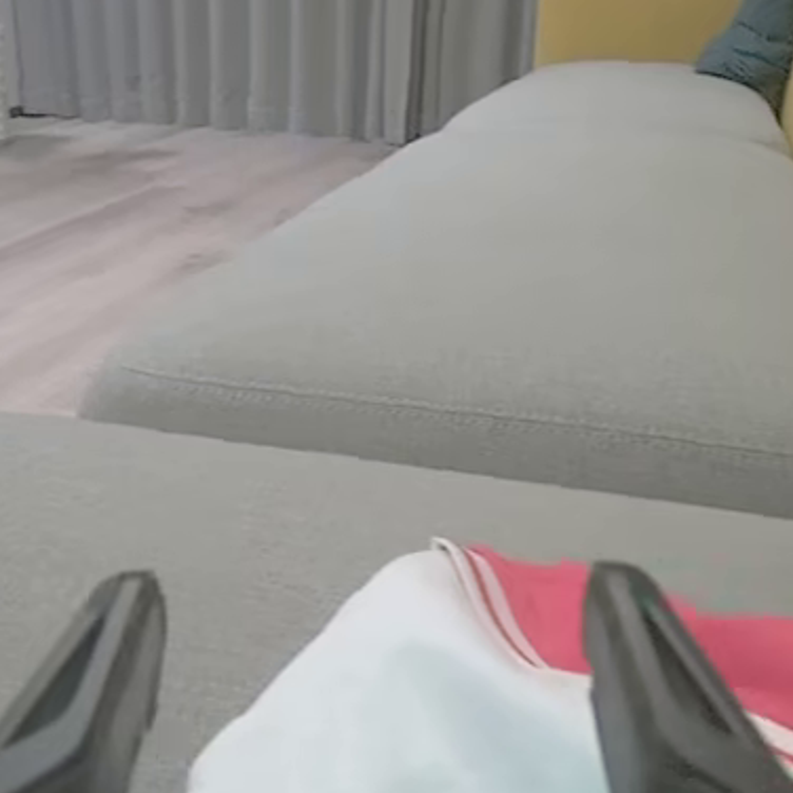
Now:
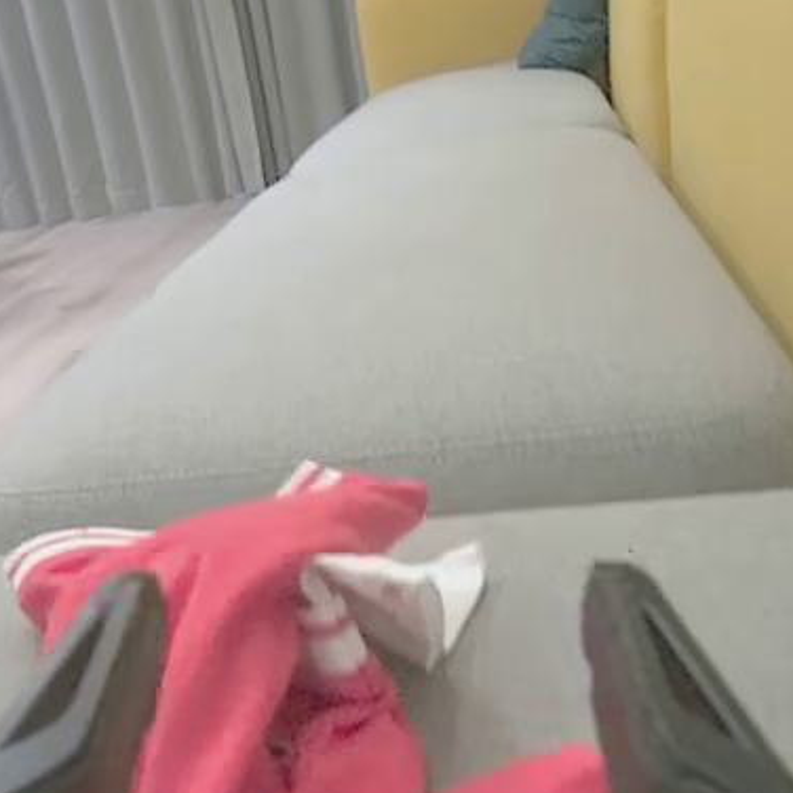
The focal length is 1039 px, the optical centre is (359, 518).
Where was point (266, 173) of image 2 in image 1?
[411, 123]
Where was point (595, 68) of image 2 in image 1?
[770, 88]
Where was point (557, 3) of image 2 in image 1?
[747, 14]
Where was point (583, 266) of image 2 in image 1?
[748, 280]
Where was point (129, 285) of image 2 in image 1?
[253, 204]
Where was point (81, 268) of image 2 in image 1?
[208, 177]
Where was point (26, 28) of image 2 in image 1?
out of view
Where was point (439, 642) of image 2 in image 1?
hidden
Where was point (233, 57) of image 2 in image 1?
[403, 0]
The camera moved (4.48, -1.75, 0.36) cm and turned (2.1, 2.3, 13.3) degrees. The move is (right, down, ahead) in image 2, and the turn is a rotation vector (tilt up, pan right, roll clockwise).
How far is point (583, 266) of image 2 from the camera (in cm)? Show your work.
In image 1: (748, 280)
Lens distortion: small
Corrected for the turn = (748, 280) rotated by (-2.1, -2.3, -13.3) degrees = (639, 246)
Parallax in x = 639 - 583 = 56 px
Pixels from centre = 639 - 359 = 280 px
Depth = (focal length × move right - pixels from centre × move ahead) / parallax = (1039 × 4.48 - 280 × 0.36) / 56 = (4654.72 - 100.8) / 56 = 4553.92 / 56 = 81.3 cm
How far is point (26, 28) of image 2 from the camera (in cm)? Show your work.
In image 1: out of view, so can't triangulate
Depth ≈ 363.0 cm
